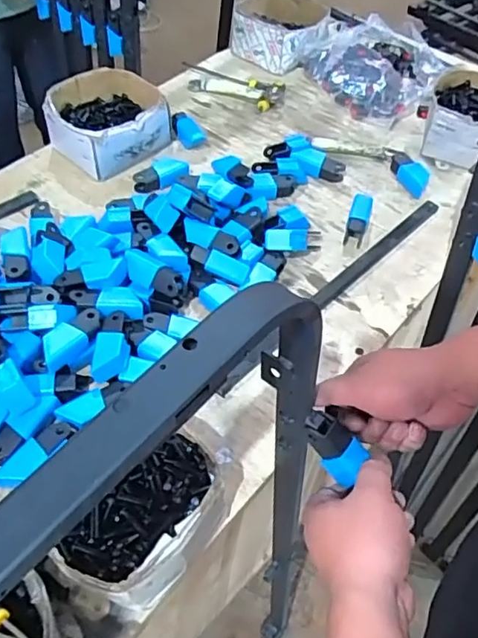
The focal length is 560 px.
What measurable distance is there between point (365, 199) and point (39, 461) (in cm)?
55.0

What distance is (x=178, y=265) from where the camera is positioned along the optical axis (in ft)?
2.292

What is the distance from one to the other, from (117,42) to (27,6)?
0.344 meters

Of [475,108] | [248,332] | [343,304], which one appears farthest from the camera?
[475,108]

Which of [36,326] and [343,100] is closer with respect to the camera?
[36,326]

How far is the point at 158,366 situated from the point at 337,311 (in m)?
0.459

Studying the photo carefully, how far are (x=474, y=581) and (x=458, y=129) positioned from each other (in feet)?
2.324

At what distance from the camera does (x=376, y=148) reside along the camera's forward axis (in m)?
0.904

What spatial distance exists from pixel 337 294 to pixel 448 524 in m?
0.771

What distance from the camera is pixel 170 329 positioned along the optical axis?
66.7 cm

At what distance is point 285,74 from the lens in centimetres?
105.7

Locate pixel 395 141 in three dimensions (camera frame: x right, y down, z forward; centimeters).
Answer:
(26.3, -29.8, 94.5)

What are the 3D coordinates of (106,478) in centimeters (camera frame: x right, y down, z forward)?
(-6.2, 7.5, 26.3)

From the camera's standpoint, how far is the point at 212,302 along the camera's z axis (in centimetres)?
71.4

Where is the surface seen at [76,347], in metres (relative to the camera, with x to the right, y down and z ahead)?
(-0.183, 0.032, 0.631)

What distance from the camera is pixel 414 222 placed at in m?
0.808

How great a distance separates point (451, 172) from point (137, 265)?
53.5 centimetres

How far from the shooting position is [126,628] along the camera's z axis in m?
0.506

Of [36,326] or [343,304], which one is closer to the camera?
[36,326]

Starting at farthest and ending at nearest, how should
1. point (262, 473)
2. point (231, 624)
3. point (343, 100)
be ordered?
point (231, 624), point (343, 100), point (262, 473)

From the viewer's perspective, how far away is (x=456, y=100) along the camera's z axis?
0.900 meters

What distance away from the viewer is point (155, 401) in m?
0.287
